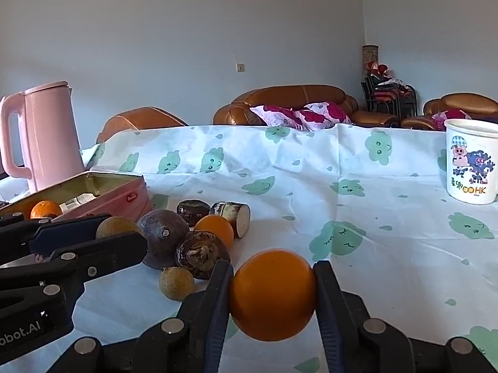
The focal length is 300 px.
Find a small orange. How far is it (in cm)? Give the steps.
Location: (211, 221)
Endpoints: (201, 218), (234, 238)
Size in pixels = sqrt((234 - 201)^2 + (238 - 218)^2) = 39 px
Physical size ≈ 3.3 cm
Depth = focal length * physical size / size in pixels = 300 * 3.3 / 39 = 25.4 cm
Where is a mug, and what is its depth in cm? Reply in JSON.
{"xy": [477, 146], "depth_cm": 28.8}
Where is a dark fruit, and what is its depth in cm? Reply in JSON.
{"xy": [163, 229], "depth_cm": 21.7}
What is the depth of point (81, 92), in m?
2.033
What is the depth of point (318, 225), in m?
0.286
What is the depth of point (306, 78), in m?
3.675
